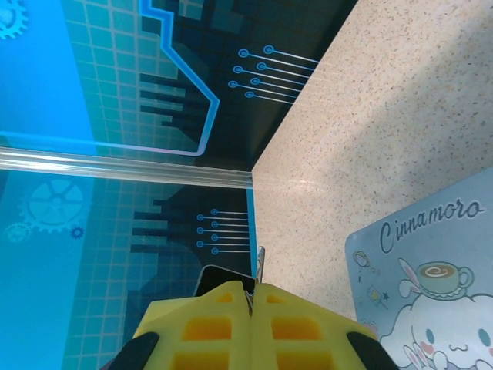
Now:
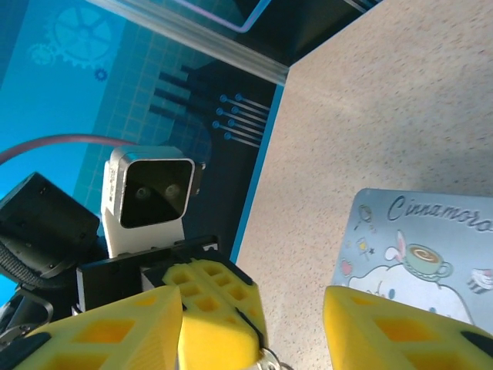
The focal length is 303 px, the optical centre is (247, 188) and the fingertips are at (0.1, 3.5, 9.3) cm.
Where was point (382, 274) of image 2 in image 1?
[409, 317]
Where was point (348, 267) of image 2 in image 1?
[372, 328]
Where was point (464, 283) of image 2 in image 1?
[492, 281]
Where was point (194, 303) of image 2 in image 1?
out of view
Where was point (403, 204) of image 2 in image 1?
[390, 230]
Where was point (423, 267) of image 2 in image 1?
[443, 285]
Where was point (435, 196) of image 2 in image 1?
[414, 206]
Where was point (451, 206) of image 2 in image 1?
[433, 208]
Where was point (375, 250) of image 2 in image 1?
[388, 293]
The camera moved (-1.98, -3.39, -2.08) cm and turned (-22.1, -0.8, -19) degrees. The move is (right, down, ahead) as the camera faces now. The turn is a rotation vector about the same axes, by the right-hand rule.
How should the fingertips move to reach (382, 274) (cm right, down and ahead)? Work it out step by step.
Match in image 1: (409, 317)
Lens distortion: small
Without the rotation = (409, 317) rotated by (22.1, 0.8, 19) degrees = (369, 236)
Disparity in y = 236 − 274 = -38 px
Pixels from centre = 236 − 188 = 48 px
Depth = (focal length × move down − pixels from centre × move ahead) / disparity = (303 × (-3.39) − 48 × (-2.08)) / (-38) = (-1027.17 − (-99.84)) / (-38) = -927.33 / (-38) = 24.4 cm
Right of the camera ≈ 11.0 cm
Down from the camera ≈ 7.1 cm
From the fingertips = (right, down, depth) − fingertips = (11.0, 7.1, 24.4) − (0.1, 3.5, 9.3) = (10.9, 3.6, 15.1) cm
Would closing now pinch that exact spot? no
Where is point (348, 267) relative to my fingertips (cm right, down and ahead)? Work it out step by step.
Match in image 1: (372, 328)
Lens distortion: small
Without the rotation = (372, 328) rotated by (22.1, 0.8, 19) degrees = (334, 234)
Disparity in y = 234 − 267 = -33 px
Pixels from centre = 234 − 188 = 46 px
Depth = (focal length × move down − pixels from centre × move ahead) / disparity = (303 × (-3.39) − 46 × (-2.08)) / (-33) = (-1027.17 − (-95.68)) / (-33) = -931.49 / (-33) = 28.2 cm
Right of the camera = (x − centre x) × depth / focal length = (348 − 247) × 28.2 / 303 = 9.4 cm
Down from the camera = (y − centre y) × depth / focal length = (267 − 188) × 28.2 / 303 = 7.4 cm
From the fingertips = (right, down, depth) − fingertips = (9.4, 7.4, 28.2) − (0.1, 3.5, 9.3) = (9.3, 3.9, 18.9) cm
Would closing now pinch that exact spot? no
